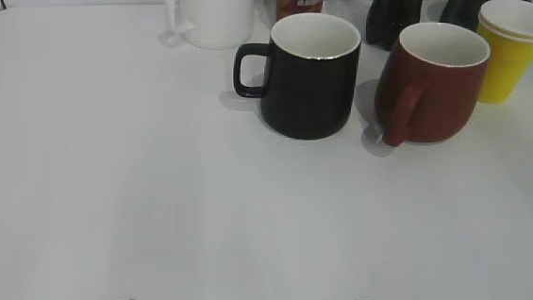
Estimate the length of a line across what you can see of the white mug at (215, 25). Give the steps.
Real size ≈ 10.1 cm
Edge pixels: (170, 25), (252, 25)
Size in the image = 252 − 170 = 82 px
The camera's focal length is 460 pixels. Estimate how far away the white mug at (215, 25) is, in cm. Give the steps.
Depth = focal length × real size ÷ size in the image = 460 × 10.1 ÷ 82 = 56.7 cm
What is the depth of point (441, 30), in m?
0.440
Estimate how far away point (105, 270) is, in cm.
34.1
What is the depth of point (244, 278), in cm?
33.7
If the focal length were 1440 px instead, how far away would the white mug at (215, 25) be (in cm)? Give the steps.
Depth = focal length × real size ÷ size in the image = 1440 × 10.1 ÷ 82 = 177.4 cm
